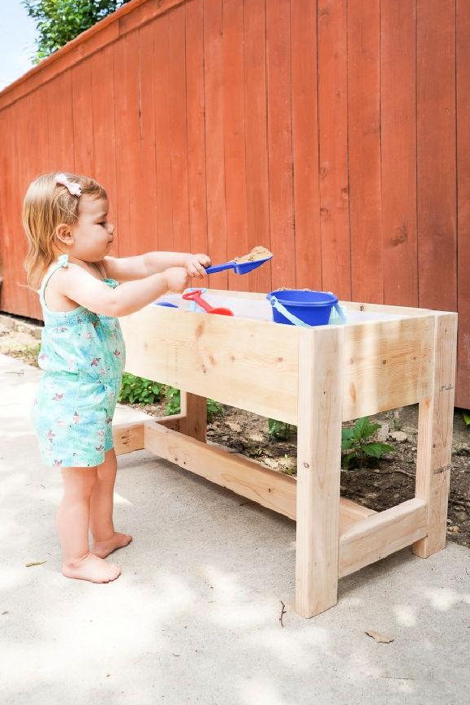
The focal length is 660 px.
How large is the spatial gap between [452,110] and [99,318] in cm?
191

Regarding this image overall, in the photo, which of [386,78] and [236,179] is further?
[236,179]

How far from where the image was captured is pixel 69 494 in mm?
2109

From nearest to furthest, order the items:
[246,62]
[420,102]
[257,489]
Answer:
[257,489]
[420,102]
[246,62]

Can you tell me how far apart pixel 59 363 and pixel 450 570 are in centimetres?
142

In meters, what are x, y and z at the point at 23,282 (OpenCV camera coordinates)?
(-2.72, -0.90, 8.41)

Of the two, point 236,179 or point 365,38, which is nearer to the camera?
point 365,38

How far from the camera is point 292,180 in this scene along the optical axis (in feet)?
12.5

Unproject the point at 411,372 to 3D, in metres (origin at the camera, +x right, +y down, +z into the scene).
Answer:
(0.55, 0.06, 2.06)

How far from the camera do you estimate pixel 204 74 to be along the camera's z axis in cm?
448

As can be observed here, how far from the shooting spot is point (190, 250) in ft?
15.8

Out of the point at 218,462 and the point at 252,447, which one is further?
the point at 252,447

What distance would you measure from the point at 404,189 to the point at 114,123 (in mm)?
3372

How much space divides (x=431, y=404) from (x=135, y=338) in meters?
1.21

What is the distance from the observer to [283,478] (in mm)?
2355

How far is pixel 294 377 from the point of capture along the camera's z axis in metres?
1.83

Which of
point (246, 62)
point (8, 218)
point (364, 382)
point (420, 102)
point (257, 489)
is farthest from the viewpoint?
point (8, 218)

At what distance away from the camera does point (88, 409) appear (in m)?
2.10

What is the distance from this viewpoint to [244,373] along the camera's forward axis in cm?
203

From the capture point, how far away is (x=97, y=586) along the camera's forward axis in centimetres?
206

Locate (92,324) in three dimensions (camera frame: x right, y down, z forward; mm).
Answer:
(-468, -92, 2145)

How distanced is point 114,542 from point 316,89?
264 cm

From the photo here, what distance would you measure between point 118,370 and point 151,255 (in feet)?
1.59
